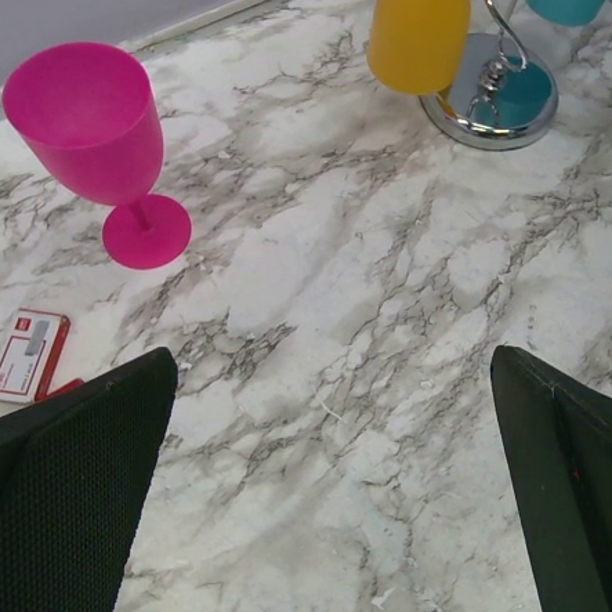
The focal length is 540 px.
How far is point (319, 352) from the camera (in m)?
0.440
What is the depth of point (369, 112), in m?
0.548
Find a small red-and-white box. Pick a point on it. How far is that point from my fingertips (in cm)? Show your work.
Where the fingertips would meet: at (333, 359), depth ≈ 14.9 cm
Small red-and-white box: at (31, 350), depth ≈ 40.2 cm
Ahead = object depth - fingertip depth = 40.2 - 14.9 = 25.3 cm
Right of the fingertips ≈ -23.9 cm
Down from the fingertips ≈ 2.5 cm
Distance = √(ahead² + right² + down²) = √(25.3² + (-23.9)² + 2.5²) = 34.9 cm
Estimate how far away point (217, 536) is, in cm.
37.8
